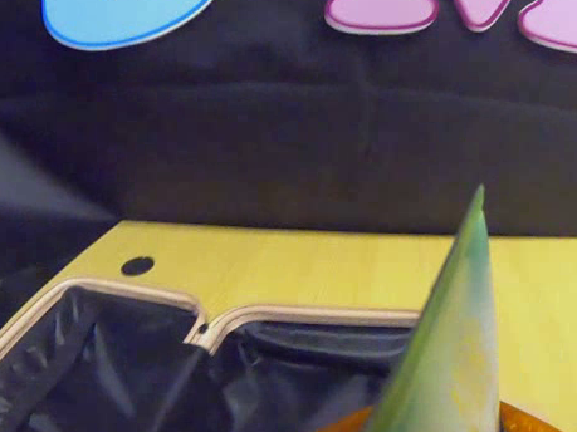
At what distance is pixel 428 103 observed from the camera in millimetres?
412

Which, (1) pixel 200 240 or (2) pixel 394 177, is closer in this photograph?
(2) pixel 394 177

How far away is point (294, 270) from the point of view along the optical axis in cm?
53.1

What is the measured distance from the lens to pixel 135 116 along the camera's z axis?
0.509 meters

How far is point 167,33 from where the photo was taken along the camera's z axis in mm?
419

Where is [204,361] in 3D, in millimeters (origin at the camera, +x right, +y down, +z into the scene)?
(-81, 135, 322)

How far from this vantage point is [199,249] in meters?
0.608

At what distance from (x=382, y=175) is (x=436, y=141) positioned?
0.084 m

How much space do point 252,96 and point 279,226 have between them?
0.723 ft

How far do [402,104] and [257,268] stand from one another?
30.3 cm

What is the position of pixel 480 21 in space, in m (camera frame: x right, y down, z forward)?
(0.178, -0.233, 0.335)

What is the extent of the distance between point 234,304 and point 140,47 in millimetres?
370

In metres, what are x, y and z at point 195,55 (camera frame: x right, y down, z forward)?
(-0.124, -0.206, 0.437)

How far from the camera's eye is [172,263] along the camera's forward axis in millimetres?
582

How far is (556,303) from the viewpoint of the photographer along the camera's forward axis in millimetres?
384

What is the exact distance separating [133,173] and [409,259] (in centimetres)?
43.1

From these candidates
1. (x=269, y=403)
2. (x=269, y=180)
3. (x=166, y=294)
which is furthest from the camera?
(x=269, y=180)

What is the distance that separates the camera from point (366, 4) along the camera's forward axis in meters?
0.358

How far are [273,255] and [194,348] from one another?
0.828 feet

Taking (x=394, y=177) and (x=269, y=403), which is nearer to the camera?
(x=269, y=403)

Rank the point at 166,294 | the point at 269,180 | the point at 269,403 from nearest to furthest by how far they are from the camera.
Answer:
1. the point at 269,403
2. the point at 166,294
3. the point at 269,180

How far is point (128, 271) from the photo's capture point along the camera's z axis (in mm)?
576
